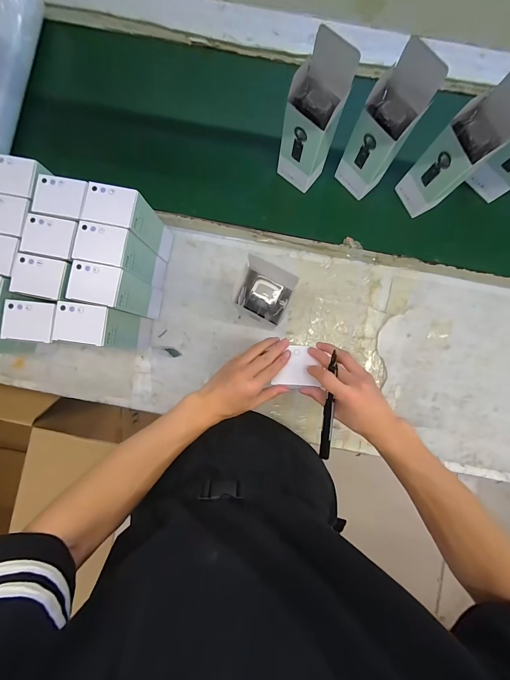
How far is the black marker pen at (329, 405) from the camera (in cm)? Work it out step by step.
Edges: (335, 350), (324, 460)
True size parallel to the image plane ~ 15.8 cm
Apparent size = sqrt((335 - 324)**2 + (460 - 350)**2) = 111 px
Focal length ~ 300 px
Depth = focal length * true size / apparent size = 300 * 15.8 / 111 = 42.7 cm
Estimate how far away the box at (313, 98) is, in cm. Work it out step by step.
Edges: (340, 36), (288, 182)
True size parallel to the image plane ~ 28.1 cm
Apparent size = sqrt((340 - 288)**2 + (182 - 36)**2) = 155 px
Depth = focal length * true size / apparent size = 300 * 28.1 / 155 = 54.4 cm
